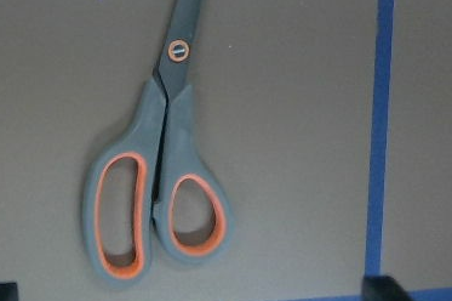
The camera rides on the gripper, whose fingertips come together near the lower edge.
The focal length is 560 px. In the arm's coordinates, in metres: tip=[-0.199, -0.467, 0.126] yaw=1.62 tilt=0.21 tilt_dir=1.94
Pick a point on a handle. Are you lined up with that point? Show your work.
Handle: at (137, 145)
Going straight down, the gripper lands at: (120, 190)
Offset right in the picture ≈ 0.008 m
Offset up in the picture ≈ 0.025 m
Picture right, in the arm's axes = (cos(yaw), sin(yaw)) = (cos(1.62), sin(1.62)) = (-0.049, 0.999)
Picture up, in the arm's axes = (-sin(yaw), cos(yaw)) = (-0.999, -0.049)
Move = offset right × picture right + offset up × picture up = 0.008 × (-0.049, 0.999) + 0.025 × (-0.999, -0.049) = (-0.025, 0.007) m
New position = tip + move = (-0.199, -0.467) + (-0.025, 0.007) = (-0.224, -0.460) m
Distance to move = √((-0.025)² + 0.007²) = 0.026 m
Lined up (within 0.02 m)? 0.026 ≥ 0.02, so no
